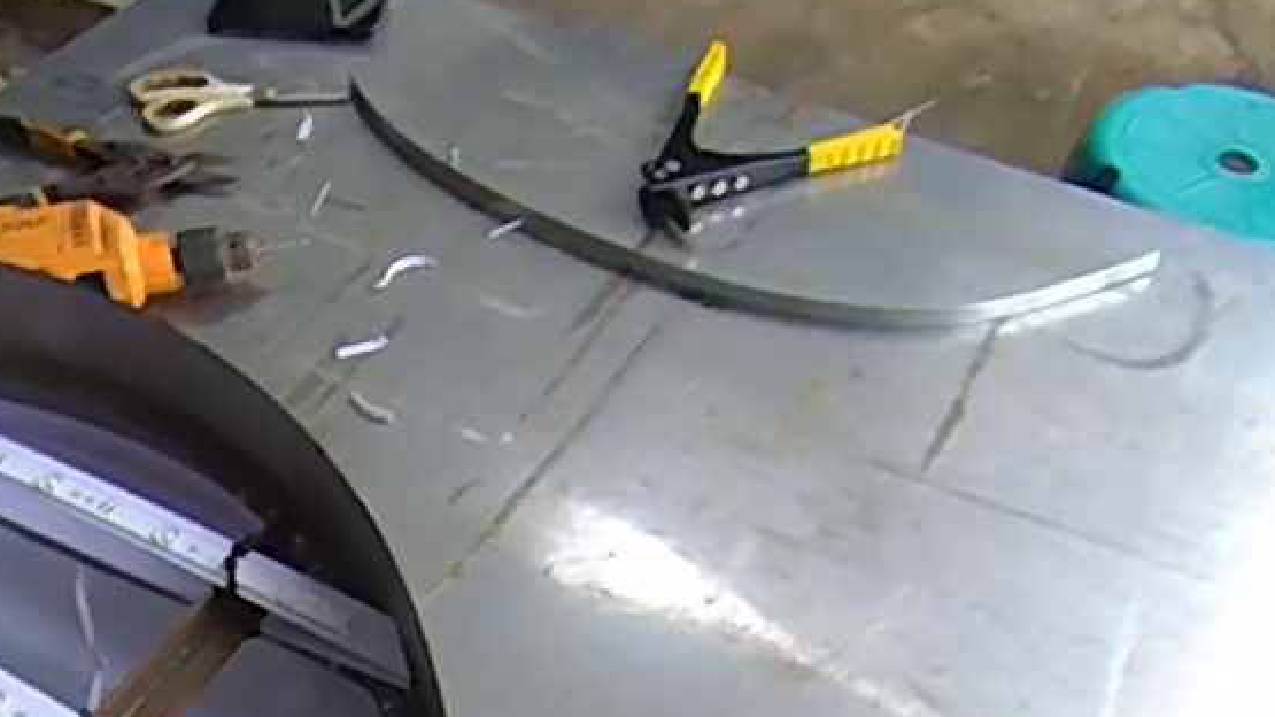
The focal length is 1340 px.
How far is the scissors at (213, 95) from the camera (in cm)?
118.7
